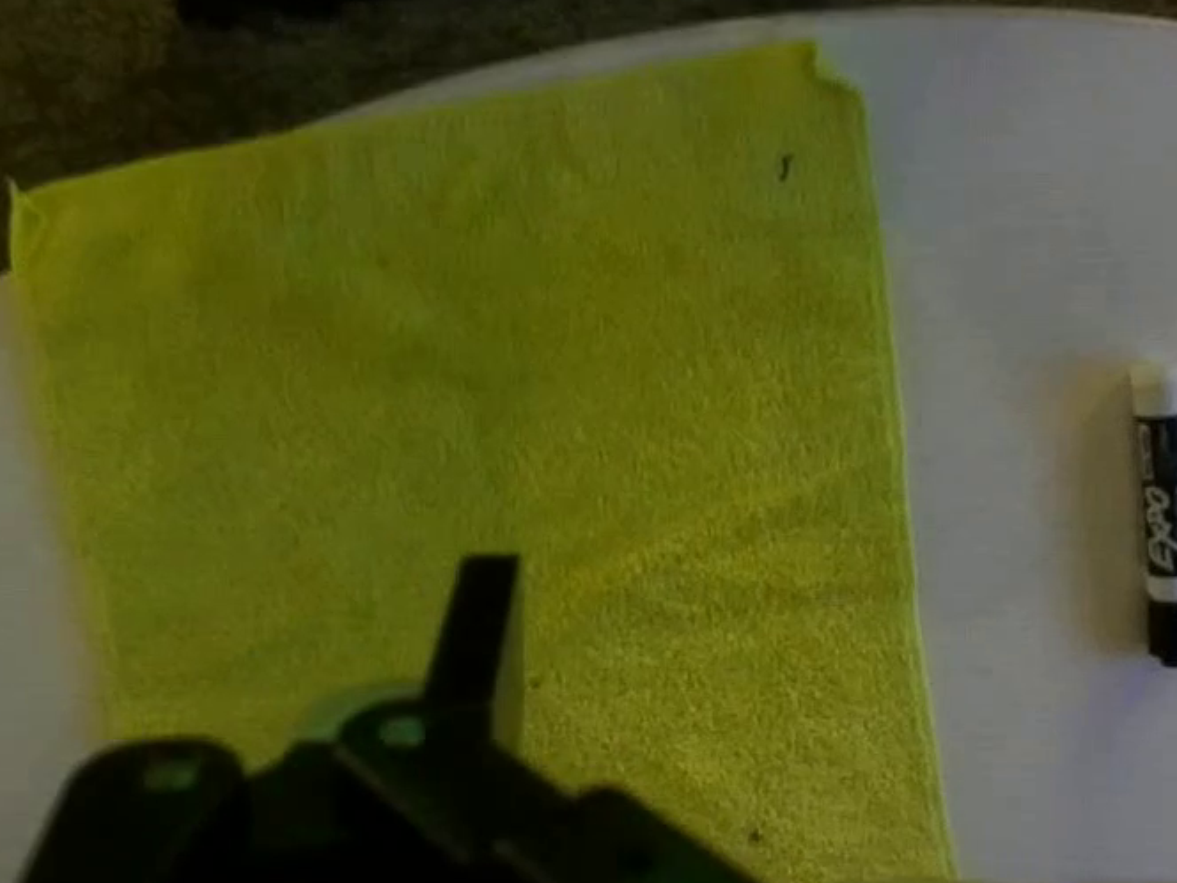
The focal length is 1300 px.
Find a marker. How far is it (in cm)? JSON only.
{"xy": [1165, 518], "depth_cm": 50.3}
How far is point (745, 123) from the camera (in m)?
0.48
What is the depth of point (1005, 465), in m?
0.50
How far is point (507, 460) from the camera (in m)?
0.49
